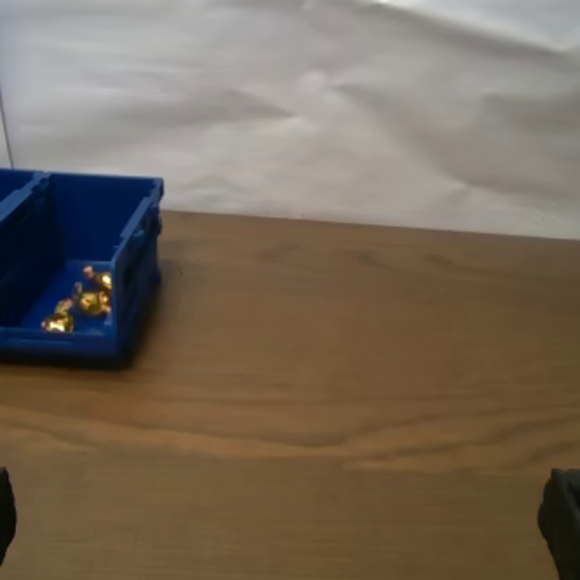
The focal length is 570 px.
**From the fingertips, how far forward (along the gripper axis) is the gold candy @ 94,302, in cm? Reply in plain English.**
The gold candy @ 94,302 is 30.0 centimeters ahead.

**How far does the gold candy @ 94,302 sit to either side of the jaws, in cm? Reply in plain English.**
About 14.7 centimeters left.

